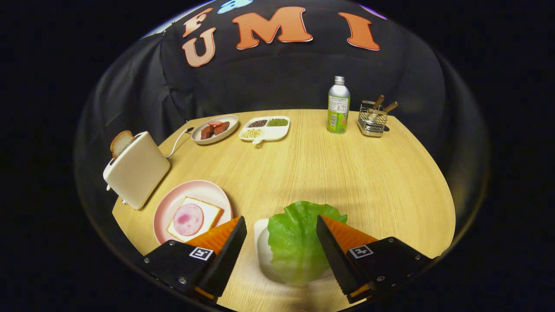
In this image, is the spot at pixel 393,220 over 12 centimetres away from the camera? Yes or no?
yes
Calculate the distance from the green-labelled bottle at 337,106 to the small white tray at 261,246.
about 39.8 centimetres
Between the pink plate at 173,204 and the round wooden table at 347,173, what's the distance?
about 40.6 centimetres
